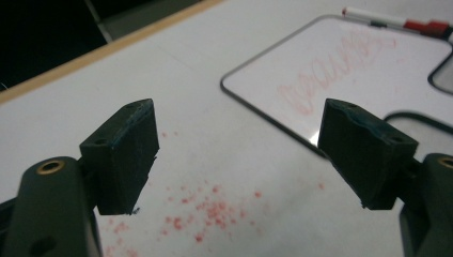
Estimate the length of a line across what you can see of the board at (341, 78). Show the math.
True span ≈ 19.4 cm
Edge pixels: (238, 94), (437, 64)
Apparent span = √((437 - 238)² + (94 - 64)²) = 201 px
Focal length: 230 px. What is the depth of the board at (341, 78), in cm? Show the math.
Depth = focal length · true span / apparent span = 230 · 19.4 / 201 = 22.2 cm
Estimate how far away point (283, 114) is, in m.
0.21
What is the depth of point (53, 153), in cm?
22.5
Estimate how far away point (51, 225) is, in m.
0.05
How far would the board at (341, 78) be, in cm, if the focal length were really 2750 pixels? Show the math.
Depth = focal length · true span / apparent span = 2750 · 19.4 / 201 = 265.4 cm
